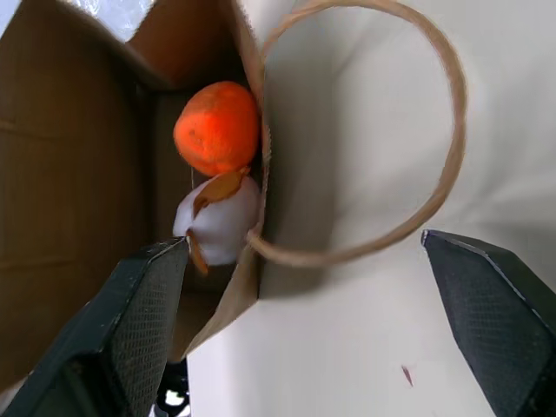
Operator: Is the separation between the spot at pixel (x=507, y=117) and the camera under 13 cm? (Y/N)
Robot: Y.
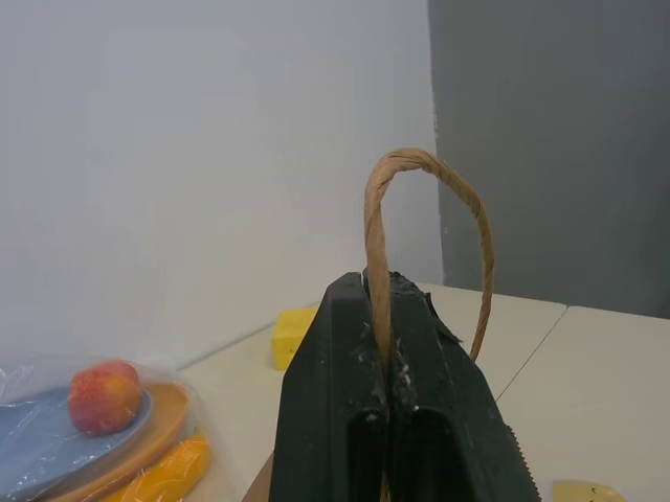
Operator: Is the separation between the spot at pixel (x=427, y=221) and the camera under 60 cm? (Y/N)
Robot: N.
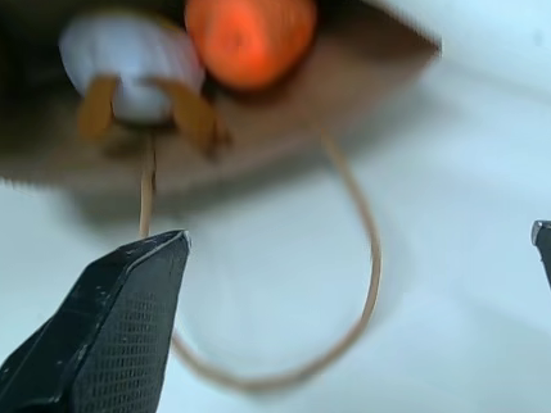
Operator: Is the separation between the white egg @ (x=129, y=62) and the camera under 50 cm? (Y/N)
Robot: Y.
